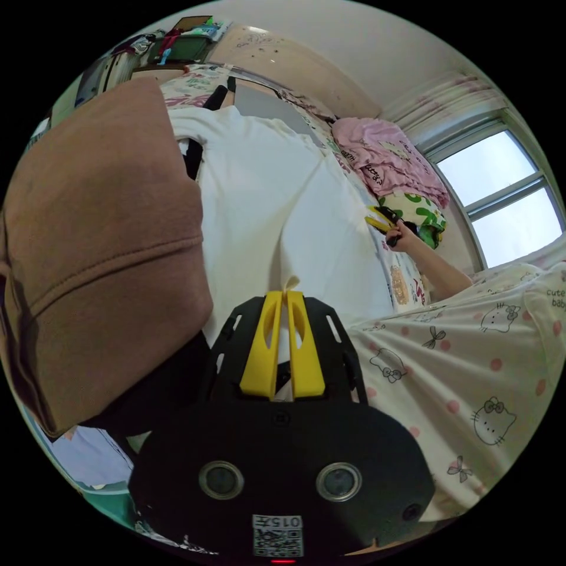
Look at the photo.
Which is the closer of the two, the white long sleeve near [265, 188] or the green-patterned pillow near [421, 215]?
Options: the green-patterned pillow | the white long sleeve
the white long sleeve
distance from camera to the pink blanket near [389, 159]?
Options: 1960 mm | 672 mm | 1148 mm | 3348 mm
672 mm
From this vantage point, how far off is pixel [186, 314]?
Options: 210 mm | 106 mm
106 mm
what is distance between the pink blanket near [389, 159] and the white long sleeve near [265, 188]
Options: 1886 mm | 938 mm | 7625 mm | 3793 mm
938 mm
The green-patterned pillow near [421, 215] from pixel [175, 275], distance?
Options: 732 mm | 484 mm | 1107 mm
1107 mm
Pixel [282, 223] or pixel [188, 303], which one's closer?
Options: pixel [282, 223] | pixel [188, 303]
pixel [188, 303]
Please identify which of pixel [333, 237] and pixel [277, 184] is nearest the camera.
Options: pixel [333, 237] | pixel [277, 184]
pixel [277, 184]
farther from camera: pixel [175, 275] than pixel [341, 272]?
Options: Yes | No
No
